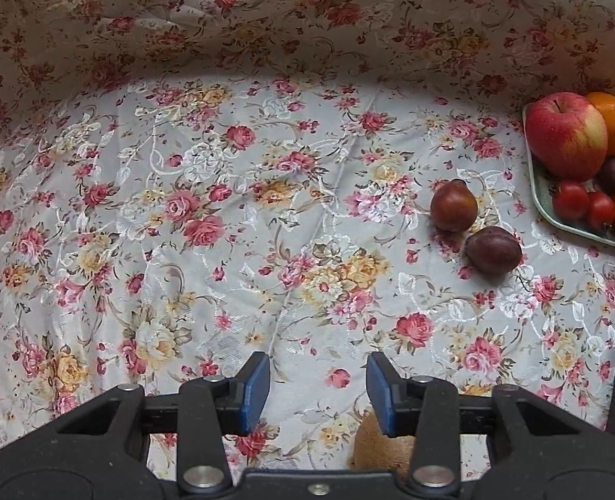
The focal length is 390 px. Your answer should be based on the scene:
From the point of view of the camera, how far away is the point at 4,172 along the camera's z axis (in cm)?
30.7

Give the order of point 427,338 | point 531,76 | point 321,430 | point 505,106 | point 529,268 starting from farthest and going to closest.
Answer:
point 505,106 → point 531,76 → point 529,268 → point 427,338 → point 321,430

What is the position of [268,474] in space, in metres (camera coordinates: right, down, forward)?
(-0.007, 0.038, 0.059)

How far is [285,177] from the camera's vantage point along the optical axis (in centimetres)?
29.1

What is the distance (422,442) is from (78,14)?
41.7cm

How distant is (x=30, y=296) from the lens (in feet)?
0.836

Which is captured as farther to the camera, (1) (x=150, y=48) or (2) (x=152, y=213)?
(1) (x=150, y=48)

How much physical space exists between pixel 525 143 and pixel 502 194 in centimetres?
7.4

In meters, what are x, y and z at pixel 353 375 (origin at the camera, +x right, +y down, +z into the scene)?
(0.029, 0.079, 0.239)

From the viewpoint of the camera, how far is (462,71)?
12.78 inches

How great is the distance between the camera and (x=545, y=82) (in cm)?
30.6

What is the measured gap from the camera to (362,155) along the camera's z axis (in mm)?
305

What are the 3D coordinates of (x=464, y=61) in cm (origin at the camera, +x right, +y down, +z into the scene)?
(14.2, -17.6, 31.0)

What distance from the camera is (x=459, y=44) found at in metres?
0.297

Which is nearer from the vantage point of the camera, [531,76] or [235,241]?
[235,241]

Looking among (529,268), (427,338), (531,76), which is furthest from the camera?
(531,76)

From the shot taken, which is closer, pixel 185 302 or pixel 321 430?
pixel 321 430

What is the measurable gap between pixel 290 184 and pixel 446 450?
247mm

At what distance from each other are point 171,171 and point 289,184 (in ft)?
0.320

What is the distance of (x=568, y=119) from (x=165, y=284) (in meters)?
0.330

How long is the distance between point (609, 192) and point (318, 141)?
0.281m

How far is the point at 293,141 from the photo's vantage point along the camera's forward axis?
0.310 meters

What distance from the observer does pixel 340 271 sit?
266 millimetres
